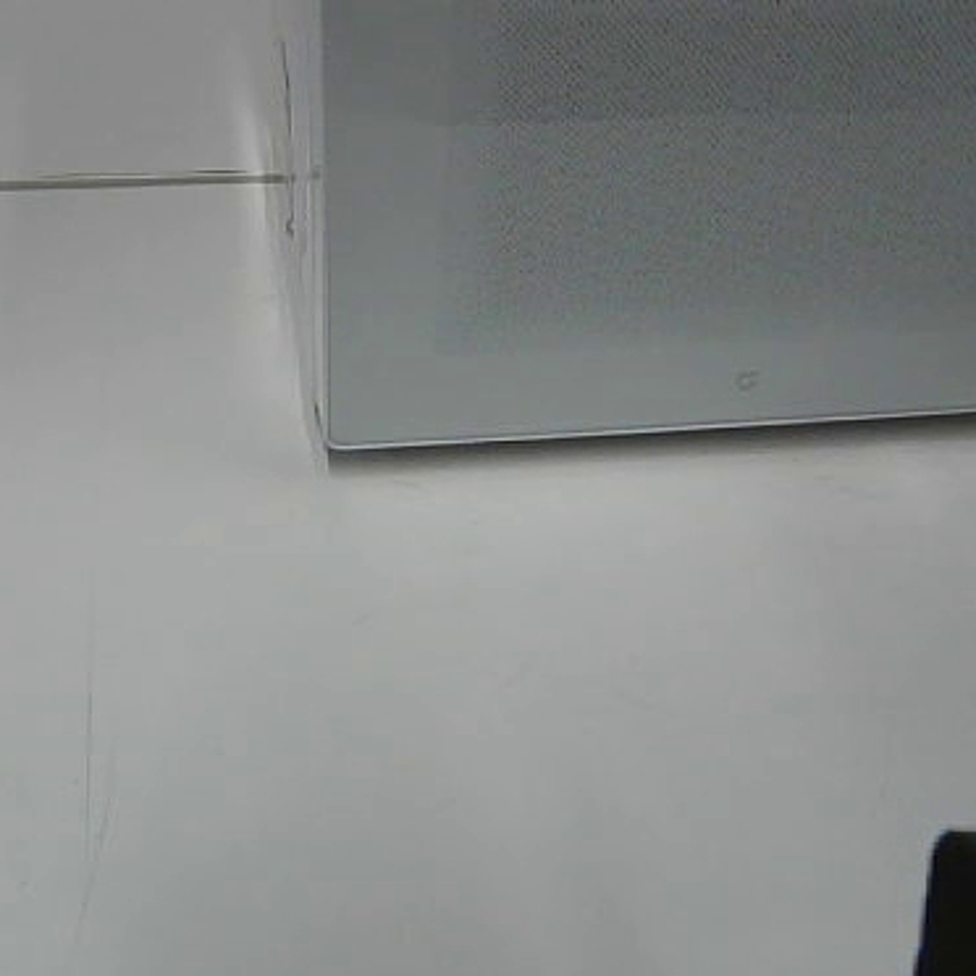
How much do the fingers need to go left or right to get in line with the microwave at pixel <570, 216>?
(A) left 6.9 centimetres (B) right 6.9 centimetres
(B)
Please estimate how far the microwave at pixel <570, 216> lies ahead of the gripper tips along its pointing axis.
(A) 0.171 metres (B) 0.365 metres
(B)
